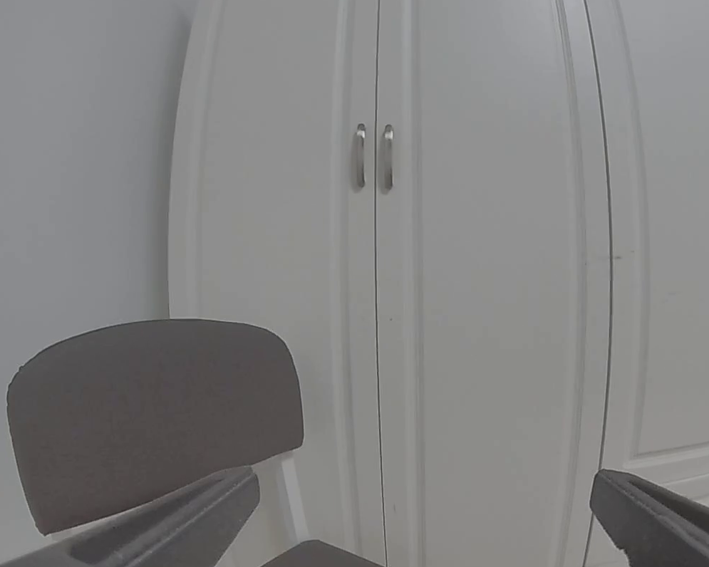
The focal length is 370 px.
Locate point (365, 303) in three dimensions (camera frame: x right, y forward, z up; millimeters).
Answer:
(17, 607, -32)

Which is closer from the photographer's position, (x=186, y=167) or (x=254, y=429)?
(x=254, y=429)

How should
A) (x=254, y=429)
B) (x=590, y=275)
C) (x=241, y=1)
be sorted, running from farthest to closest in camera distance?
(x=241, y=1), (x=590, y=275), (x=254, y=429)

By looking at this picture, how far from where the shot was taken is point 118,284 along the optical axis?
0.80m

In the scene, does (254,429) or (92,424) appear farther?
(254,429)

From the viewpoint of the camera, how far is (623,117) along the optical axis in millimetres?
511

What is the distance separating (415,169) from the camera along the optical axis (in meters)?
0.59

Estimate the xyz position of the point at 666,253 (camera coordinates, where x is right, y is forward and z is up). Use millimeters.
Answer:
(540, 500, 58)

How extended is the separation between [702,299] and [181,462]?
86.3 centimetres

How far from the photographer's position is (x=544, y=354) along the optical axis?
54.9 centimetres

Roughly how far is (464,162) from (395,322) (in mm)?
287

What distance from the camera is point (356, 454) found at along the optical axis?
2.022 feet

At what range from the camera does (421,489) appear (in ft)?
1.95

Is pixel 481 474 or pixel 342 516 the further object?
pixel 342 516

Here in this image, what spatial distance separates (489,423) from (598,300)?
11.07 inches

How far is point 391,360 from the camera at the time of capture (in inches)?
23.66

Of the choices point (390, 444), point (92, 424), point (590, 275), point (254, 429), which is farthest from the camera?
point (390, 444)

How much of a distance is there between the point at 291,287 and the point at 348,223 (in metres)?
0.14

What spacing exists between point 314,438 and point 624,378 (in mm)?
562

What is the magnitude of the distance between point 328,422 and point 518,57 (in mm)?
729

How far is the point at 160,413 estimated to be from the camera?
400 mm

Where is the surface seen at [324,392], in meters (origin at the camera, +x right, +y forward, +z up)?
(-0.055, 0.625, -0.185)

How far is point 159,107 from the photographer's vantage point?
2.988 feet
